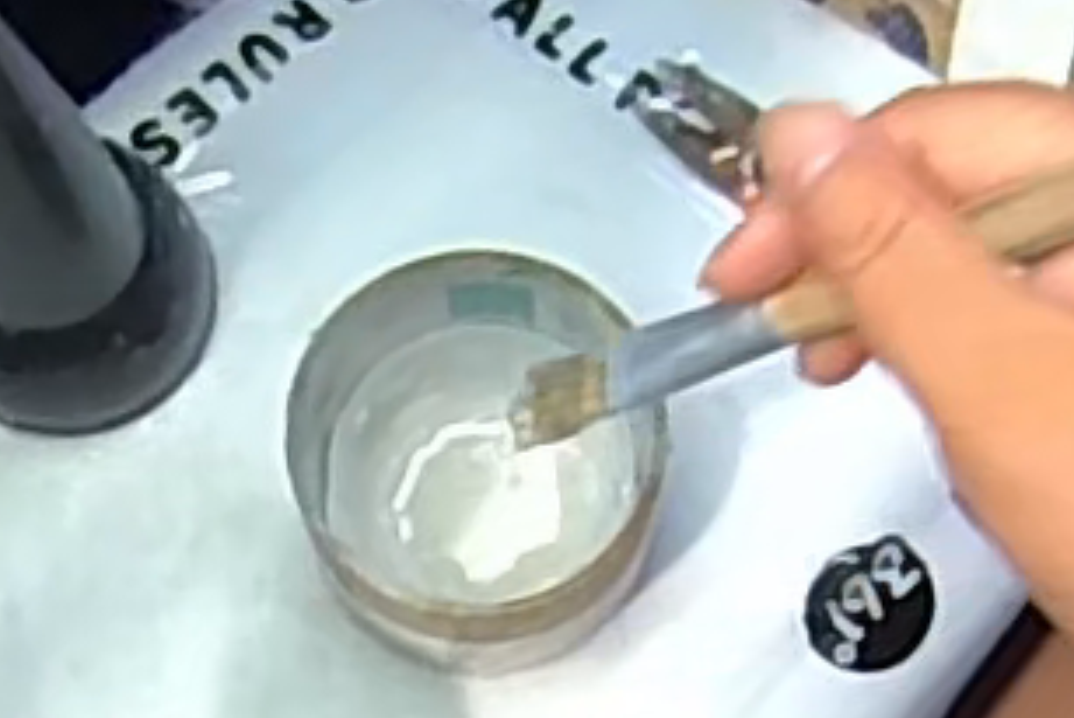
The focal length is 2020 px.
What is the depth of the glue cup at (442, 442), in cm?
45.7
